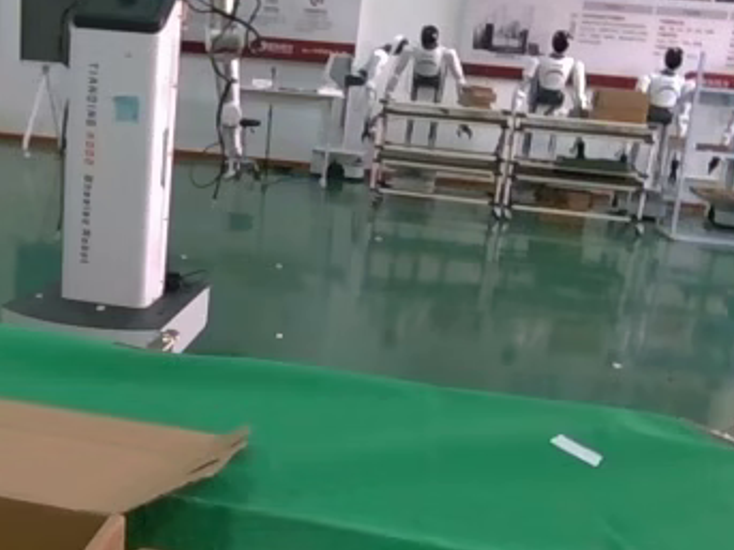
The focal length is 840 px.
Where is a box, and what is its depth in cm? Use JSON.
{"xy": [613, 105], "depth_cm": 583.1}
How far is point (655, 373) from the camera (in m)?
3.236
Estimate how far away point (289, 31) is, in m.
6.494
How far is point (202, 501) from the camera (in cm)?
52.0
